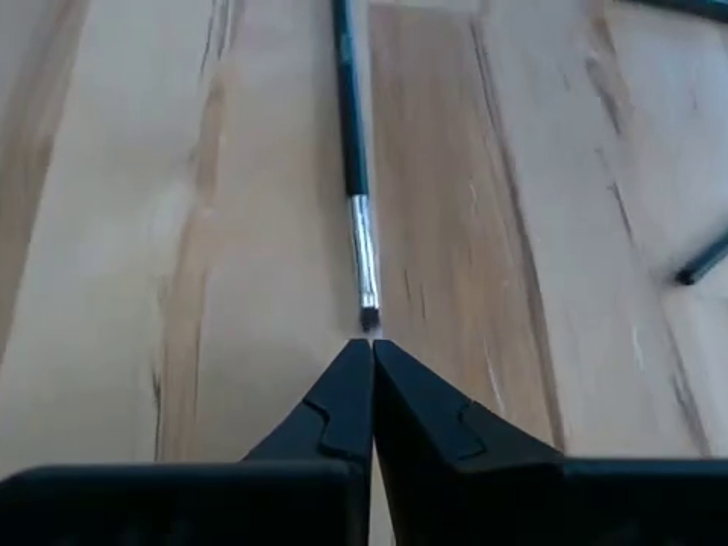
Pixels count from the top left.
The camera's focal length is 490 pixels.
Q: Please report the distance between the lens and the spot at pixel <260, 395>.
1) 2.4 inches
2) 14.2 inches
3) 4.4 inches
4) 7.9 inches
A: 3) 4.4 inches
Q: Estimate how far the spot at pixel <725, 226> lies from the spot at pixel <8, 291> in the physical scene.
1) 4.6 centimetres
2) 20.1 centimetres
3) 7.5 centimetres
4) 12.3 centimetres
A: 2) 20.1 centimetres
